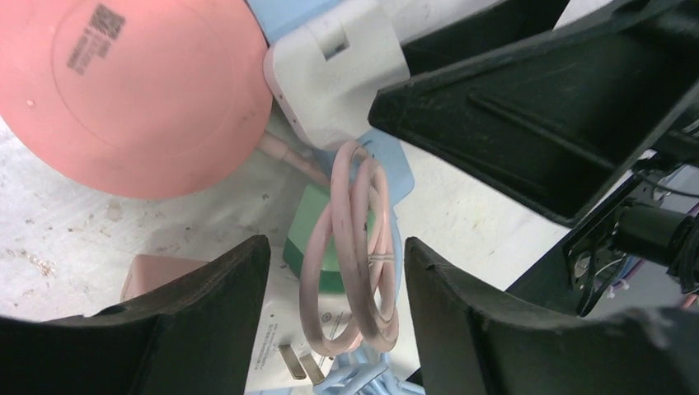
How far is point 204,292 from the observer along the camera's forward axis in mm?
88

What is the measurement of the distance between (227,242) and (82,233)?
69mm

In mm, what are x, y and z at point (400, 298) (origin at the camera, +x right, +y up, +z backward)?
(42, -77, -286)

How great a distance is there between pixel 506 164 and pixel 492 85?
0.095ft

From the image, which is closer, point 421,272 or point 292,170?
point 421,272

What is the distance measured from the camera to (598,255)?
0.416 m

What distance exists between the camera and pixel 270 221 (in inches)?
8.49

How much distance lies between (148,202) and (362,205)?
0.372ft

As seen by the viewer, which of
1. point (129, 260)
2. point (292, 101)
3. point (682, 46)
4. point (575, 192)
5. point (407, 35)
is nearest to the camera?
point (682, 46)

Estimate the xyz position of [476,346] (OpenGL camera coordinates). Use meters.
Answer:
(0.024, -0.027, -0.065)

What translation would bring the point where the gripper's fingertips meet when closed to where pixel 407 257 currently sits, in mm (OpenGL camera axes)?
(29, -5, 8)

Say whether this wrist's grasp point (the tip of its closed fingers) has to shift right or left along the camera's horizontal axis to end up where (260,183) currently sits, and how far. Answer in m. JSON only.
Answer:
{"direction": "left", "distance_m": 0.045}

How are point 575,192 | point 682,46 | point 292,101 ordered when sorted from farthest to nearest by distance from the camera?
1. point 292,101
2. point 575,192
3. point 682,46

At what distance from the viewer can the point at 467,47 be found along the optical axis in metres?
0.192

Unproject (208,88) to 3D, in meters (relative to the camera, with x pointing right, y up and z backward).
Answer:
(-0.059, 0.049, -0.152)

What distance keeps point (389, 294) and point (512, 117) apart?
0.099 metres

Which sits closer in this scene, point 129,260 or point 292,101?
point 292,101

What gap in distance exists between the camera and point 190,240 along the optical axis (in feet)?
0.642

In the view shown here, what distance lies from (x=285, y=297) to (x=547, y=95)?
0.429 feet

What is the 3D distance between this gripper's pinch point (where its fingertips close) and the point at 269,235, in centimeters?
8.0

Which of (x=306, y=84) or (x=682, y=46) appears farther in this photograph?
(x=306, y=84)

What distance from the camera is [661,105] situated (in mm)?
102

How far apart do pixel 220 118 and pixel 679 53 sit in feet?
0.526

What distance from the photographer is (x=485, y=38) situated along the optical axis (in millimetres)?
189

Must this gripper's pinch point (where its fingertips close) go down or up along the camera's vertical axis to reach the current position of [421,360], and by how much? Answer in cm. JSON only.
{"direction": "down", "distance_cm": 3.6}

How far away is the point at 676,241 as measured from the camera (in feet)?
1.191

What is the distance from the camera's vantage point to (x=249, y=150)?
169 mm
